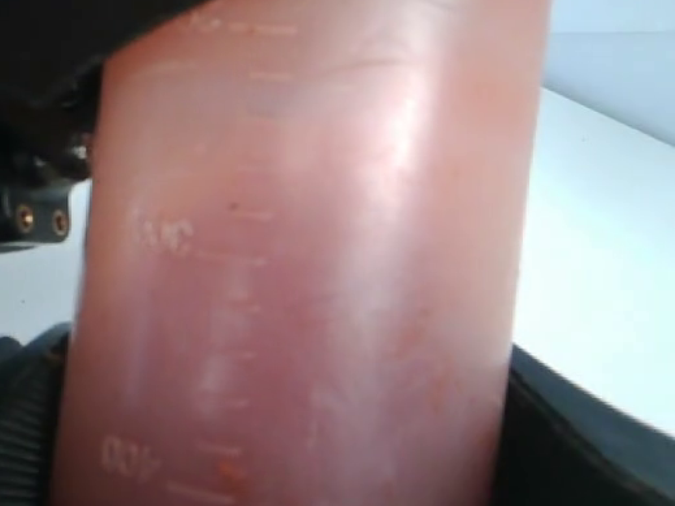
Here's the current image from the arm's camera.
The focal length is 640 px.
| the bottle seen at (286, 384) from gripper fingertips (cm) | 5.1 |
